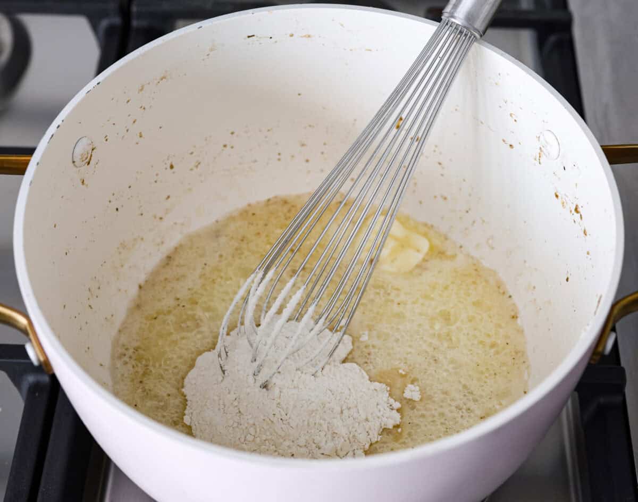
**Question:** How far into the scene is the whisk wire located at (347, 220), counting from the camera? [centimetres]
**Answer:** Its depth is about 44.6cm.

**Question:** Distance of the pile of flour located at (287, 403) relative to the butter pat located at (402, 249)? [centimetres]
**Answer:** About 10.0cm apart.

**Question:** Tell me which of the spot at (494, 114) and the spot at (36, 116) sits nearer to the lens.
**Answer:** The spot at (494, 114) is the nearer one.

**Question:** Find the depth of the butter pat located at (402, 249). [centimetres]
**Answer:** Roughly 50.3cm from the viewpoint.

**Question:** What's the camera depth reading for the pile of flour located at (287, 403)? [centimetres]
**Answer:** 44.2cm, roughly.

**Question:** which one is more distant the spot at (542, 14) or the spot at (563, 166)
**Answer:** The spot at (542, 14) sits farther back.

